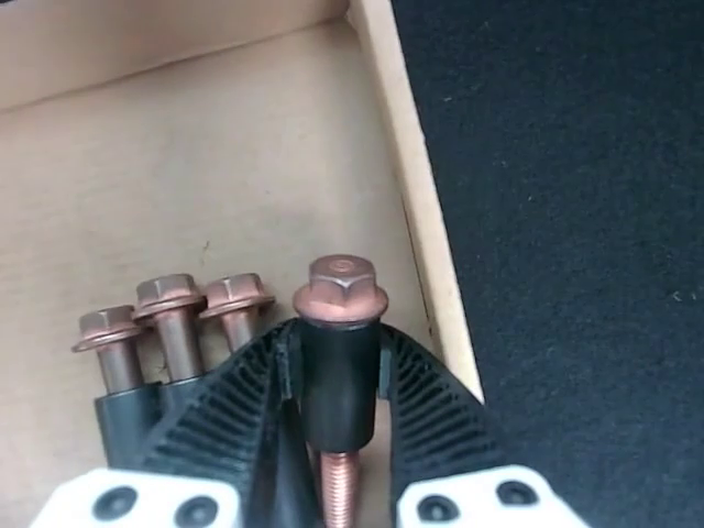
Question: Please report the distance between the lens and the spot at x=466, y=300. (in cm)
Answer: Roughly 14.3 centimeters.

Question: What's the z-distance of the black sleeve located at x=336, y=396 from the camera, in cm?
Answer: Roughly 11.7 centimeters.

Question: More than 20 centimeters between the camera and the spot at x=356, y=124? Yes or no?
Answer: No.

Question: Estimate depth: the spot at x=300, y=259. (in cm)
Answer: Roughly 15.4 centimeters.

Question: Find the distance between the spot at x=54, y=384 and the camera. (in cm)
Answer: Roughly 16.4 centimeters.

